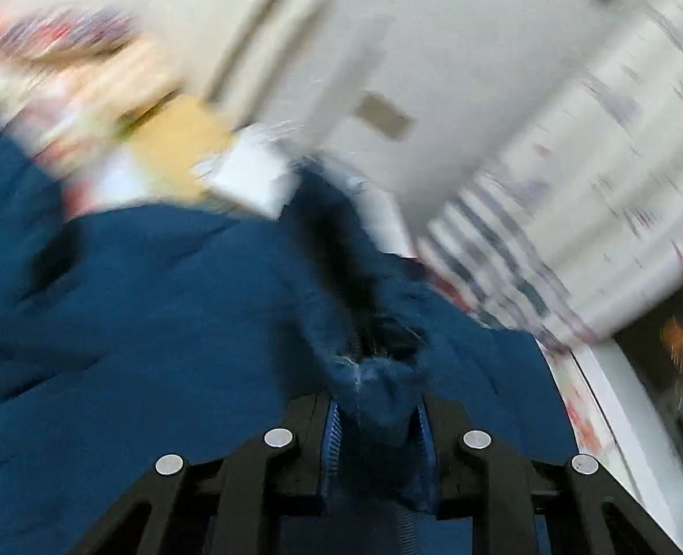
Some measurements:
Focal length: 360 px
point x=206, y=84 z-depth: 84 centimeters
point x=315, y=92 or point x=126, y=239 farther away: point x=315, y=92
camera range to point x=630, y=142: 62 centimeters
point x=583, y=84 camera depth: 69 centimeters
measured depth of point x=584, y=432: 46 centimeters
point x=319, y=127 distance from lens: 100 centimeters
